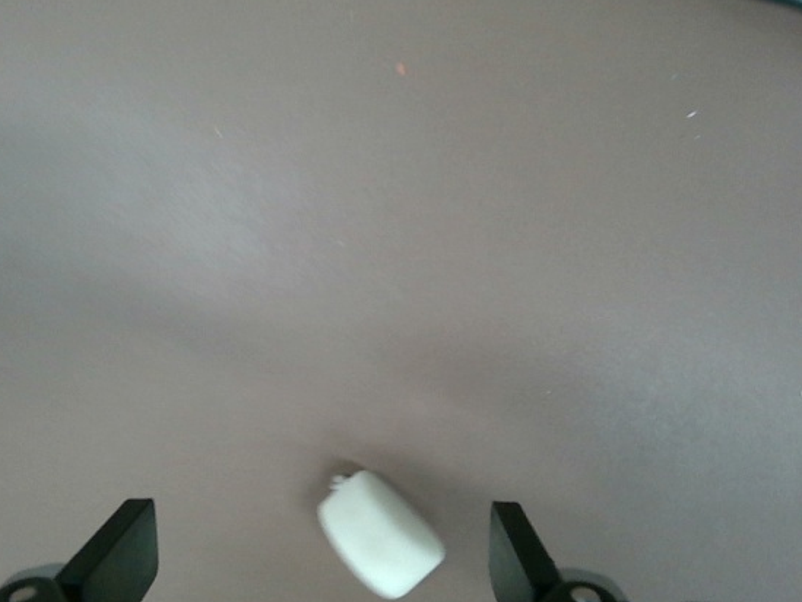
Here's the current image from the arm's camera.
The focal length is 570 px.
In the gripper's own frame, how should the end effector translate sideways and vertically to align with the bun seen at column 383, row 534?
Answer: 2.2 cm to the right, then 5.1 cm down
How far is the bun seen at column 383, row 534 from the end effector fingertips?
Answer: around 12.1 cm
